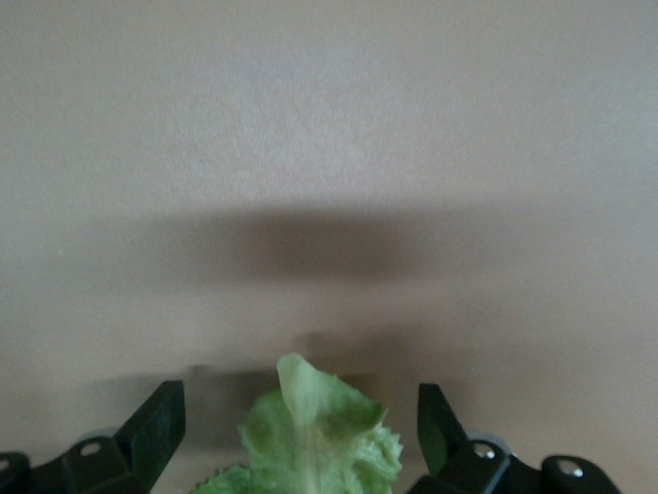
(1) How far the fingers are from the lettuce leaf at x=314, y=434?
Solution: 25 millimetres
